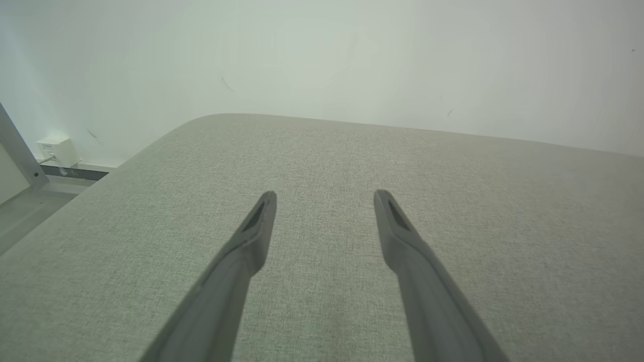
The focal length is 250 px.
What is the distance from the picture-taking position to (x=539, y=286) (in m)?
0.196

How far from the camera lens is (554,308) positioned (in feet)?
0.601

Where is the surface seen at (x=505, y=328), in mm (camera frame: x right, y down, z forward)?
(135, 101, 172)

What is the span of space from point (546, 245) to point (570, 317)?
70mm

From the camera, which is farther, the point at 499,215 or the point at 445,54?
the point at 445,54

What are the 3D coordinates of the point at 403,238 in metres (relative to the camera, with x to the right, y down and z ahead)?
(0.027, 0.016, 0.080)

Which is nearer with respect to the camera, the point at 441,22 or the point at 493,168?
the point at 493,168

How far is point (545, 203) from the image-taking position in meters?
0.274

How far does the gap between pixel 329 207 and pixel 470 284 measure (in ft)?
0.461

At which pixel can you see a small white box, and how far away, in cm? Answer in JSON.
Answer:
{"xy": [58, 149], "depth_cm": 74.1}

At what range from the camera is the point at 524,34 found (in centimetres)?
50.6

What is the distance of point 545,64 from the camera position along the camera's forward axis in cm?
53.2

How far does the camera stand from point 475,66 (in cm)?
55.1

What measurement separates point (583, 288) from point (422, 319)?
9.64 inches

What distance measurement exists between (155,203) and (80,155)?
0.840 m

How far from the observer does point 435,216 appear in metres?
0.247

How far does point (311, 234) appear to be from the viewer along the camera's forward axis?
22.7 centimetres

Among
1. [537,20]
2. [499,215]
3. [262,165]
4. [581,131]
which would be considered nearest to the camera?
[499,215]
